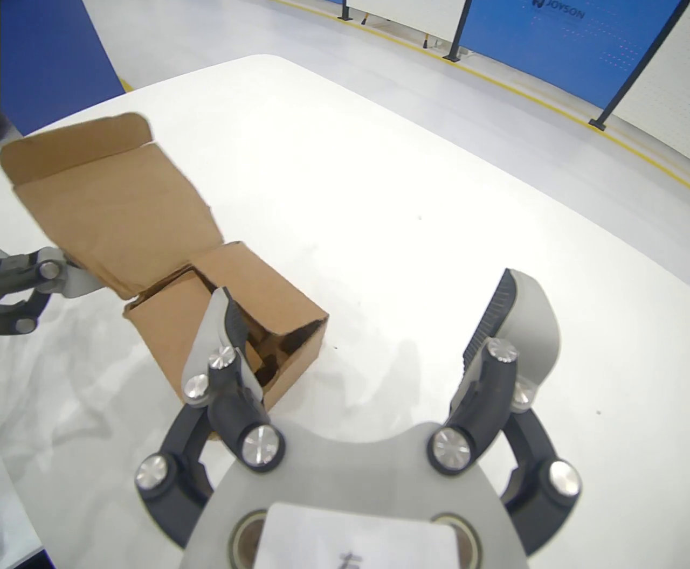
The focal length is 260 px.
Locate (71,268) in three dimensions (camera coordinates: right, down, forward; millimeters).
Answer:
(-142, -1, 119)

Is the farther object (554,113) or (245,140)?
(554,113)

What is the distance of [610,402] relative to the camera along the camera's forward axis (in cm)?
21.9

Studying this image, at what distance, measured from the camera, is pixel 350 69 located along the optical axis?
88.95 inches

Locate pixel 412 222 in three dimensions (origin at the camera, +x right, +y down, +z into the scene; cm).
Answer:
(7.4, -5.8, 31.2)

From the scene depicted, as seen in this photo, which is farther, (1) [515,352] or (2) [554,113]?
(2) [554,113]

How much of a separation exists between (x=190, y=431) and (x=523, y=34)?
3.32 metres

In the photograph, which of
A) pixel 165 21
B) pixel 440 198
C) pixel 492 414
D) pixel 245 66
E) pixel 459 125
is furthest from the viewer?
pixel 165 21

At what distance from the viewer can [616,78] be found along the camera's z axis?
1.82 metres

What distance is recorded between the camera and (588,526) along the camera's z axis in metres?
0.17

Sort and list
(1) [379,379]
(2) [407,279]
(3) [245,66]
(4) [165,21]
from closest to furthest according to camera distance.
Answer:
(1) [379,379] < (2) [407,279] < (3) [245,66] < (4) [165,21]

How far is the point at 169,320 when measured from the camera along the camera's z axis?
13.7 cm

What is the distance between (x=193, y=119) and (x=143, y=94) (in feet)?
0.45

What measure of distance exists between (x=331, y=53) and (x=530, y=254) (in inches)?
118.61

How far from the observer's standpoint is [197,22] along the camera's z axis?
8.698ft

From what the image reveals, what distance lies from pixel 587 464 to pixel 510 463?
0.07 meters

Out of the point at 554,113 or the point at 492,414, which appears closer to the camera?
the point at 492,414

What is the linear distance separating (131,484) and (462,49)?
380.5cm

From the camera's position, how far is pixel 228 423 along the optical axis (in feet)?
0.21

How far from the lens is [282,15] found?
297.9cm

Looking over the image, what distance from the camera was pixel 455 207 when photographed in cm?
33.6

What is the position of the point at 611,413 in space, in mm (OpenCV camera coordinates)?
(229, 126, 213)

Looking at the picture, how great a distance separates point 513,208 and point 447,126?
6.096 feet
